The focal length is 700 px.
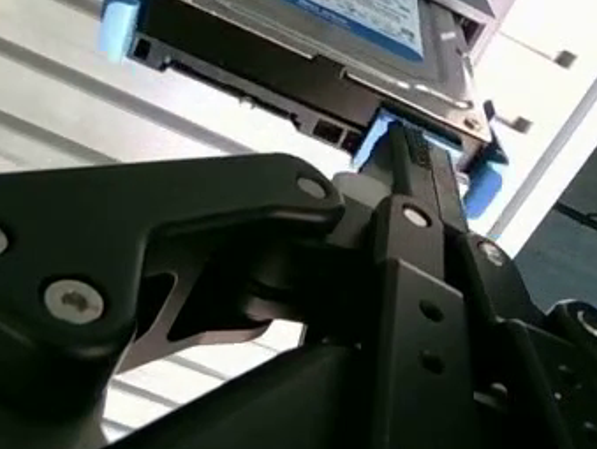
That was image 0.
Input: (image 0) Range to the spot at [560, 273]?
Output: The camera is 1378 millimeters from the spot at [560, 273].
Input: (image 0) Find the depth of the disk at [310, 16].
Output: Depth: 204 millimeters.
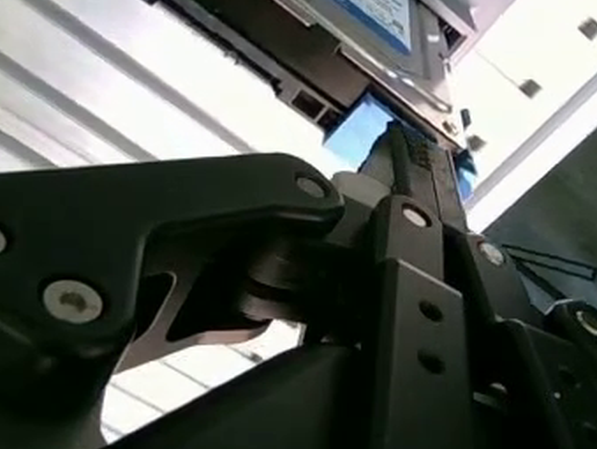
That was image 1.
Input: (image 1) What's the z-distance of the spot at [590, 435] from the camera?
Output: 81 millimeters from the camera.
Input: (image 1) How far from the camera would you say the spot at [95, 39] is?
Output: Approximately 350 millimeters.
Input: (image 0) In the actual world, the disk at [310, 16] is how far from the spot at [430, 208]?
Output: They're about 99 millimeters apart.
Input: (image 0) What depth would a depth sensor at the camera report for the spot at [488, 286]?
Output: Roughly 112 millimeters.
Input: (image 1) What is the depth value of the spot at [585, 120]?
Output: Its depth is about 344 millimeters.
